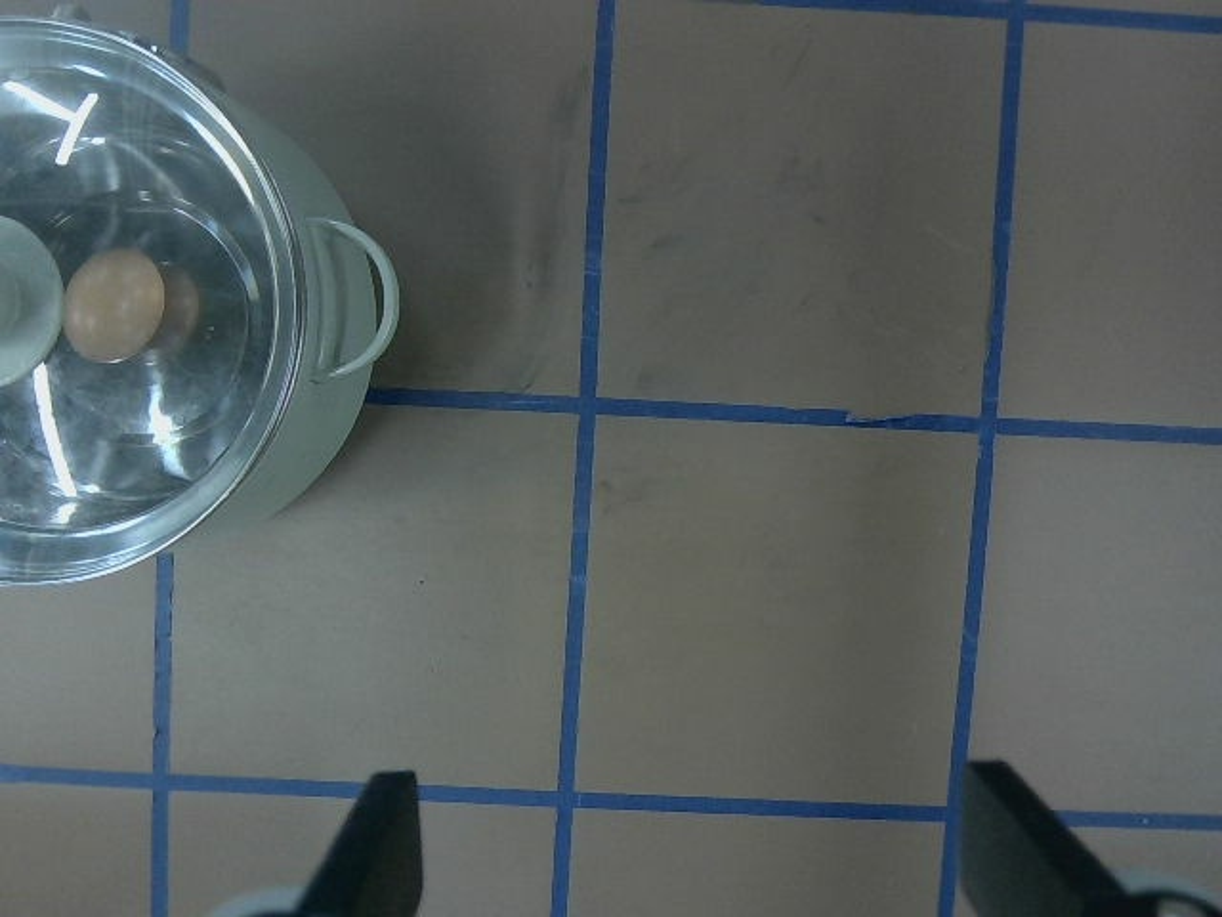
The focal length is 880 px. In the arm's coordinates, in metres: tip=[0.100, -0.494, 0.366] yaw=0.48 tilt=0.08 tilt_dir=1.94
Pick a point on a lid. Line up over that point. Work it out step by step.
Lid: pixel (149, 304)
Going straight down, the gripper lands at: (633, 546)
Error right in the picture ≈ -0.243 m
Error up in the picture ≈ 0.135 m
Picture right, in the arm's axes = (cos(yaw), sin(yaw)) = (cos(0.48), sin(0.48)) = (0.887, 0.462)
Picture up, in the arm's axes = (-sin(yaw), cos(yaw)) = (-0.462, 0.887)
Move = error right · picture right + error up · picture up = -0.243 · (0.887, 0.462) + 0.135 · (-0.462, 0.887) = (-0.278, 0.007) m
New position = tip + move = (0.100, -0.494) + (-0.278, 0.007) = (-0.178, -0.487) m
Distance to move = √((-0.278)² + 0.007²) = 0.278 m
Lined up before moving (within 0.02 m)? 0.278 ≥ 0.02, so no
